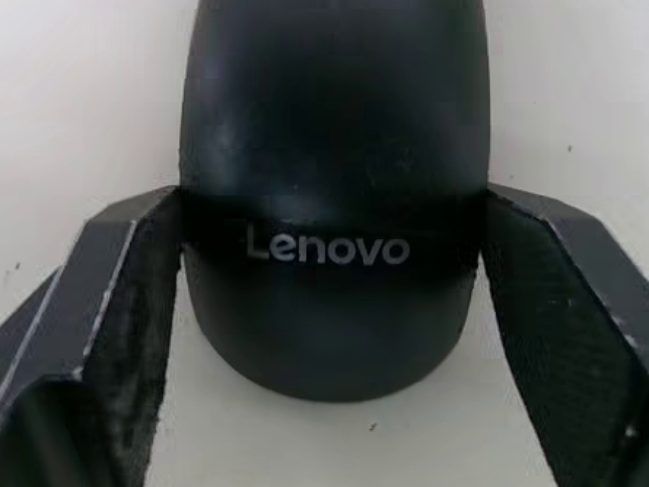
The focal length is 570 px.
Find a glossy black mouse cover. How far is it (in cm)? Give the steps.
Pixel: (336, 105)
Endpoints: (183, 128), (487, 142)
Size in pixels = sqrt((487 - 183)^2 + (142 - 128)^2) = 304 px
Real size: about 5.3 cm
Depth = focal length * real size / size in pixels = 570 * 5.3 / 304 = 9.9 cm
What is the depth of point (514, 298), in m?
0.084
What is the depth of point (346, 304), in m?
0.091
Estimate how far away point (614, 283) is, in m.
0.064
